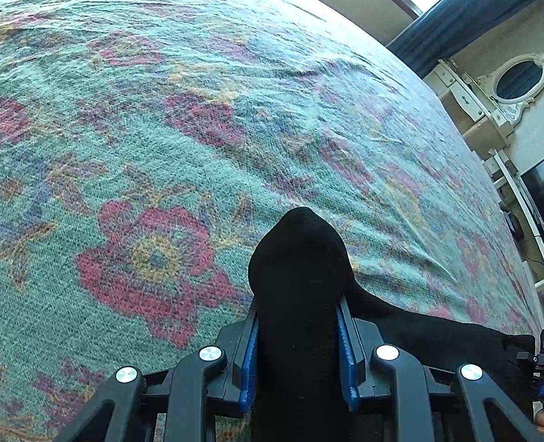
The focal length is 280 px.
How far back from the lens is the point at (381, 115)? I need it in centimetres. Just the number. 45.0
how far away is the point at (467, 128) from the camera in this shot
I need it in centimetres. Just the number. 194.7
What is the direct line distance between the point at (340, 134) and the point at (266, 0)? I need it in centimetres. Just the number. 49.9
What's the camera's distance to the point at (91, 389)? I need it in centimetres. Just the number. 8.5
How much greater is the camera distance to the point at (271, 44) than to the point at (186, 189)? I need it in centimetres. Just the number. 19.7
Give me the range from the camera to the point at (266, 0). I need it in centimetres. Just the number. 53.3
Find the distance between the point at (340, 134) and the camera. I need it in centimetres. Just the number. 31.3
What is the true 3D distance from the point at (186, 189) to the point at (91, 389)? I need it in centimetres. Just the number. 12.2
